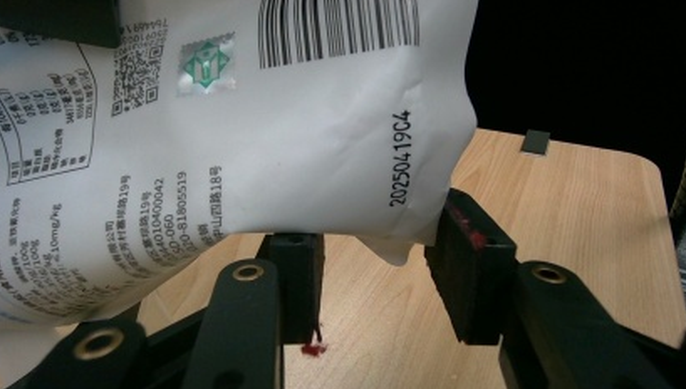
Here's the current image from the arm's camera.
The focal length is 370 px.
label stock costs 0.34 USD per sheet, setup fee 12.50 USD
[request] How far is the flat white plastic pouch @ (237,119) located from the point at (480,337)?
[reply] About 67 millimeters, straight-line.
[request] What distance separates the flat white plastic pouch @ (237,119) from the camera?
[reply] Roughly 71 millimeters from the viewpoint.
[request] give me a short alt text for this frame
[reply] A white printed package with a barcode and QR code hangs over a light wood surface, with dark gripper jaws below it.
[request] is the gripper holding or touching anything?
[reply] The jaws are right up against the lower edge of a white printed package, but I can't tell whether they're actually gripping it.
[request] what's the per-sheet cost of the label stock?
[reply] The label stock costs 0.34 USD per sheet.
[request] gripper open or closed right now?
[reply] It's open, with a clear gap between the two jaws.
